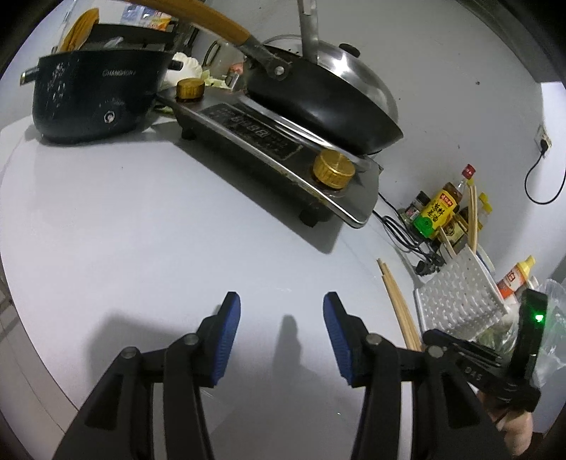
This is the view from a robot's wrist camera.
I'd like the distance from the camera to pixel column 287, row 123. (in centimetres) About 25.3 centimetres.
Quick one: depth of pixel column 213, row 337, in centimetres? Its depth is about 8.1 centimetres.
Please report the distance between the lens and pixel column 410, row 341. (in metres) Looks like 0.202 metres.
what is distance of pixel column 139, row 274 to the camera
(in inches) It's 5.0 inches away.
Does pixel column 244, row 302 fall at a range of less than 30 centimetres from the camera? yes
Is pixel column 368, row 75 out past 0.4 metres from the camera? no
